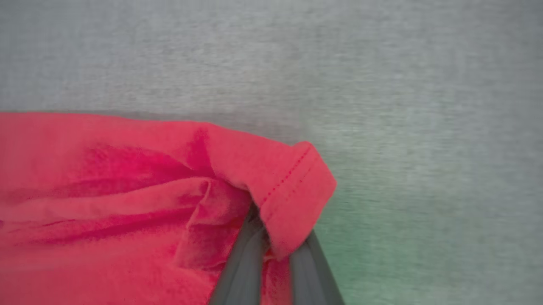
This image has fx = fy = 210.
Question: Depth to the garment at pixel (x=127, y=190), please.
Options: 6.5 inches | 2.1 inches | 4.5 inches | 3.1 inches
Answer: 4.5 inches

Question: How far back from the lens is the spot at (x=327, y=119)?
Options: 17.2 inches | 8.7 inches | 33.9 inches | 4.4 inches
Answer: 4.4 inches

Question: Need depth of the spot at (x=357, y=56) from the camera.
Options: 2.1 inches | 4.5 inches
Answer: 4.5 inches

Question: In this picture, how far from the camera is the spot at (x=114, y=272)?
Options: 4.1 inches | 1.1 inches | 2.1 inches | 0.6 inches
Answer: 4.1 inches

